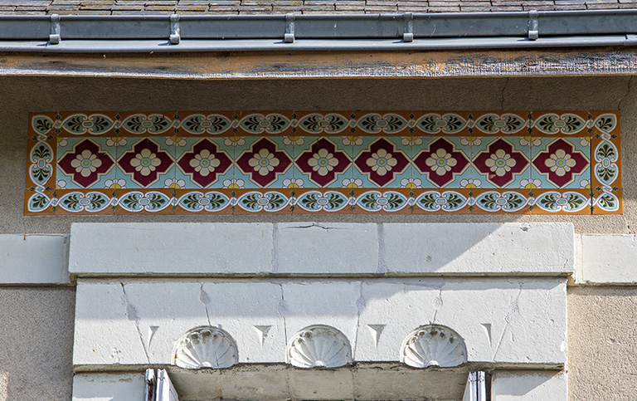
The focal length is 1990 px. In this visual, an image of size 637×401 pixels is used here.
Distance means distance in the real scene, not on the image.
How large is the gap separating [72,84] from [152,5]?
0.94 metres

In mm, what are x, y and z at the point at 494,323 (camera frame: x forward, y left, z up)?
(8477, -751, -523)

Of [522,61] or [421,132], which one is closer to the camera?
[522,61]

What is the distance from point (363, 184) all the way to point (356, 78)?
1.07 m

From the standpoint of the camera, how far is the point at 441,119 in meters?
9.32

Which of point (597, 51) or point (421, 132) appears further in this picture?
point (421, 132)

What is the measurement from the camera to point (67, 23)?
26.2 ft

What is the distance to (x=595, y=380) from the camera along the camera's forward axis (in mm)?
8516

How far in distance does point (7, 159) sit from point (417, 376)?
7.33ft

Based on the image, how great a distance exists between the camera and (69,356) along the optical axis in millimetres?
8711

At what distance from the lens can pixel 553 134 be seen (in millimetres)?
9227

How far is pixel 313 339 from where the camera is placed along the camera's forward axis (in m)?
8.55

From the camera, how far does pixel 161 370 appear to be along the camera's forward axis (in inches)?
332

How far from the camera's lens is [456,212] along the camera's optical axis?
901 centimetres

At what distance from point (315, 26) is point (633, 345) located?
6.58ft

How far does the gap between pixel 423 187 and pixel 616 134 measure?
95 cm

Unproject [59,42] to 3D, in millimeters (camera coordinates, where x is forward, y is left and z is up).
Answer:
(7965, 1038, 631)

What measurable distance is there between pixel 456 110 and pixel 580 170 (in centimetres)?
65

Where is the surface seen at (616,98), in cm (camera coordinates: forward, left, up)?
(926, -139, 47)

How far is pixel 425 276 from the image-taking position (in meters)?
8.66
